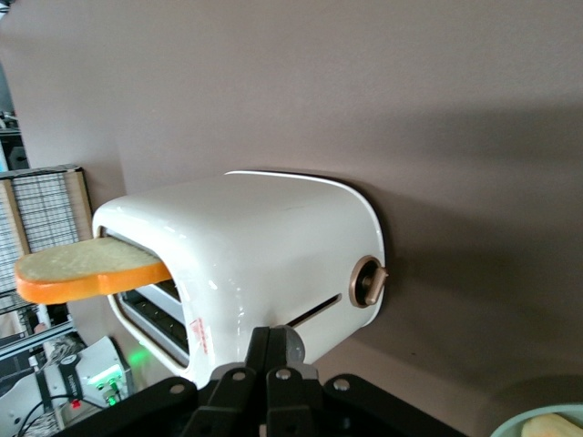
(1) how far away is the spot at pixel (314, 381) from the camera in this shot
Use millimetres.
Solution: Its depth is about 107 millimetres.
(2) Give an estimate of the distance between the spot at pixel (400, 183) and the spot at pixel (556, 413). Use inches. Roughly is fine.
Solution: Roughly 7 inches in a straight line.
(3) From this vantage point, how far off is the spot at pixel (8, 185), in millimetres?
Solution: The camera is 782 millimetres from the spot at pixel (8, 185).
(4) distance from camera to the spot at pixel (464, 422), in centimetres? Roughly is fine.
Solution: It's roughly 28 centimetres from the lens.
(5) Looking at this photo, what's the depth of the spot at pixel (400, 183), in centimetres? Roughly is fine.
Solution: Around 27 centimetres.
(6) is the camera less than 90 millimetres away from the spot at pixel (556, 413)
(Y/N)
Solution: N
